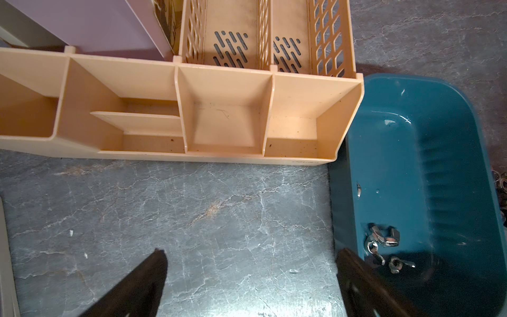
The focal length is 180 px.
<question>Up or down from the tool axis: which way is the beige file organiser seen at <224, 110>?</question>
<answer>up</answer>
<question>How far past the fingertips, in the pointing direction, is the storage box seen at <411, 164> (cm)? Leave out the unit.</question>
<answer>16.6</answer>
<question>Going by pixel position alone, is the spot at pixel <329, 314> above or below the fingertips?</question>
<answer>below</answer>
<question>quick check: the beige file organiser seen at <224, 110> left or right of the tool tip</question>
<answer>left</answer>
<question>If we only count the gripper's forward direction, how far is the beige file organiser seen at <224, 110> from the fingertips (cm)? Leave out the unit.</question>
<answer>14.4</answer>
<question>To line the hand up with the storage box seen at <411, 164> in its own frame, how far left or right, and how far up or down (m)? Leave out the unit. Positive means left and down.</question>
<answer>(-0.235, 0.039)</answer>
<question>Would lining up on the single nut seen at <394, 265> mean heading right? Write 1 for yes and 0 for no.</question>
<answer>1</answer>
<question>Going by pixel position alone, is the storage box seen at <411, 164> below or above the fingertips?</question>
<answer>above</answer>
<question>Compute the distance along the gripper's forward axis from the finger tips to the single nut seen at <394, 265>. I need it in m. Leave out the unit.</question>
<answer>0.083</answer>
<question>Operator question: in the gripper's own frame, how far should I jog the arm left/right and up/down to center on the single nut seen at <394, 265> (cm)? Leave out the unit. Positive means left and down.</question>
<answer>(-18.6, 13.3)</answer>
